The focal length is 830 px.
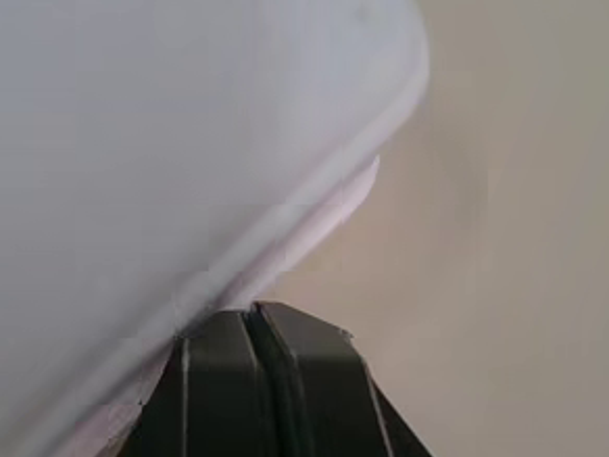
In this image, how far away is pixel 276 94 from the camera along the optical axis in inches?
3.86

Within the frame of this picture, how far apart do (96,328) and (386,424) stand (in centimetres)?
3.1

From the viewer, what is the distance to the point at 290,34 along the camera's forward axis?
103 mm

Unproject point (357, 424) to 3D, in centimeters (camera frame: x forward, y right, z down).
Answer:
(6.6, 0.4, 1.6)

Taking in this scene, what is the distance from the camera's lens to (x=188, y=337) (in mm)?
76

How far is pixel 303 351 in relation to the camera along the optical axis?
2.84 inches

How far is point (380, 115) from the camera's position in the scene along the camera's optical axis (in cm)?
10.2

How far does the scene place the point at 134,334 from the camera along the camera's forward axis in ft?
0.262

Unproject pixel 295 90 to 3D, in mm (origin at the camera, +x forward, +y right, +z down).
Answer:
(99, -1, -16)

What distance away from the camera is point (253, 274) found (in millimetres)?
88

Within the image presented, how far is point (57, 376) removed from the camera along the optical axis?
78 millimetres

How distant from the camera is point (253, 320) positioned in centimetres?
7.2

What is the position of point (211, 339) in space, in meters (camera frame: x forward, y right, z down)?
(0.076, -0.009, 0.010)
